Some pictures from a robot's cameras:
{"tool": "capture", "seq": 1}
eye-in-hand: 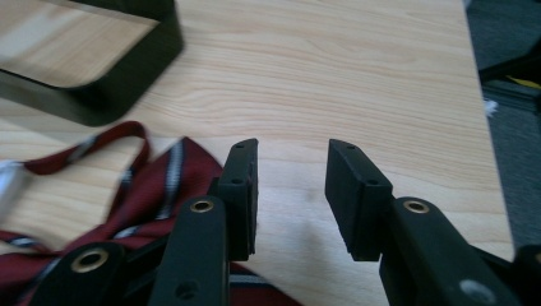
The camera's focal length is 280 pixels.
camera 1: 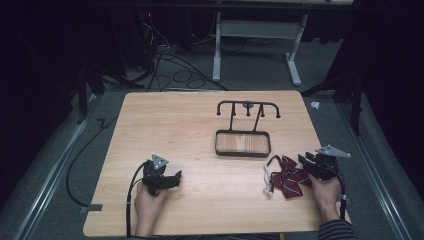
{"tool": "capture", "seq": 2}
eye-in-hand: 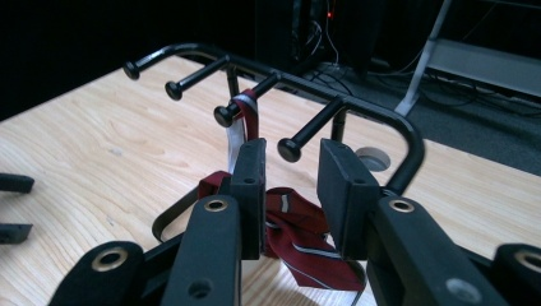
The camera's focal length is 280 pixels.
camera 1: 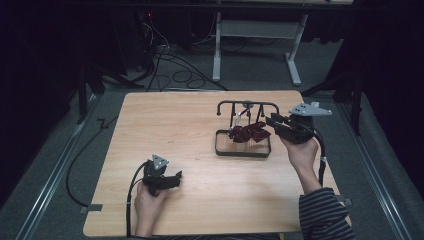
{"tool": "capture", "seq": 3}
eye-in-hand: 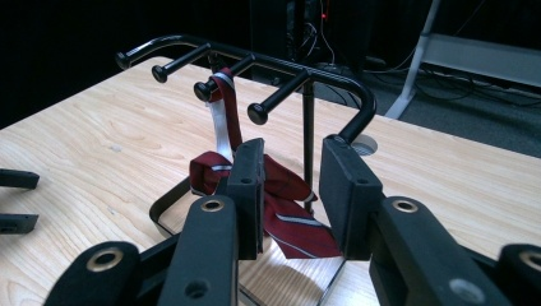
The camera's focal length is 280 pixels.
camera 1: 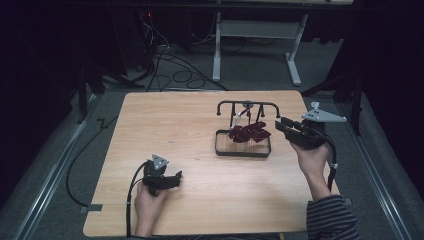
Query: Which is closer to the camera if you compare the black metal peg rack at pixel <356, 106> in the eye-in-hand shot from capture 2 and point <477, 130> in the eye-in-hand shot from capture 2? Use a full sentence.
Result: In the depth comparison of the black metal peg rack at pixel <356, 106> in the eye-in-hand shot from capture 2 and point <477, 130> in the eye-in-hand shot from capture 2, the closer one is the black metal peg rack at pixel <356, 106> in the eye-in-hand shot from capture 2.
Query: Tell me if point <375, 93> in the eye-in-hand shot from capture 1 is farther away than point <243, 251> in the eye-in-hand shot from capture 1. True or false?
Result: true
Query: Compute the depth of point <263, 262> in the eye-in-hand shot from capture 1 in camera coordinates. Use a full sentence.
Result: Point <263, 262> in the eye-in-hand shot from capture 1 appears at a camera distance of 0.118 m.
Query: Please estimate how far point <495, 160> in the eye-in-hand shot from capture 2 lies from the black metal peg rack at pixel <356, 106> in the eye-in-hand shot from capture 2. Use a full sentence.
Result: Going straight from point <495, 160> in the eye-in-hand shot from capture 2 to the black metal peg rack at pixel <356, 106> in the eye-in-hand shot from capture 2 covers 1.492 m.
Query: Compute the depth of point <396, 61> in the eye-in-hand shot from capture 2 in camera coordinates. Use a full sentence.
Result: The estimated depth of point <396, 61> in the eye-in-hand shot from capture 2 from the camera is 1.813 m.
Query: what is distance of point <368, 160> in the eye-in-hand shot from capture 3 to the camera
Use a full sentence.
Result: The camera's distance to point <368, 160> in the eye-in-hand shot from capture 3 comes out to 0.377 m.
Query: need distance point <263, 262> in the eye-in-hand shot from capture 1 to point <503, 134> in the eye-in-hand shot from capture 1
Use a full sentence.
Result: As the crow flies, point <263, 262> in the eye-in-hand shot from capture 1 to point <503, 134> in the eye-in-hand shot from capture 1 is 1.217 m.
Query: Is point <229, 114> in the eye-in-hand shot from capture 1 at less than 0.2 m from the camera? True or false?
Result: true
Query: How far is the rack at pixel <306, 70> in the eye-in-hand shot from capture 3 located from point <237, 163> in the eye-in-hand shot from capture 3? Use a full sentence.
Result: Going straight from the rack at pixel <306, 70> in the eye-in-hand shot from capture 3 to point <237, 163> in the eye-in-hand shot from capture 3 covers 0.104 m.
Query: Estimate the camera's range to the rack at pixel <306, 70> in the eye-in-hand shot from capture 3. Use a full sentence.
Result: The range from the camera to the rack at pixel <306, 70> in the eye-in-hand shot from capture 3 is 0.169 m.
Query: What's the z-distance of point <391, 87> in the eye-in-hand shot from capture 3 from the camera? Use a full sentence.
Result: The z-distance from the camera to point <391, 87> in the eye-in-hand shot from capture 3 is 1.712 m.
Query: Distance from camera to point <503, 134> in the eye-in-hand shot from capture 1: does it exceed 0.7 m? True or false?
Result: true
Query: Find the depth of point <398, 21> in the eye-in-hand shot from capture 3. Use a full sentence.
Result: The photo places point <398, 21> in the eye-in-hand shot from capture 3 at a depth of 1.663 m.
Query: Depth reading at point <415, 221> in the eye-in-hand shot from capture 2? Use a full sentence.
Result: From where the picture was taken, point <415, 221> in the eye-in-hand shot from capture 2 is about 0.063 m away.
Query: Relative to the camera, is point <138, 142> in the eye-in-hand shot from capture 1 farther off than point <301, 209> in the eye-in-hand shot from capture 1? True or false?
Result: true
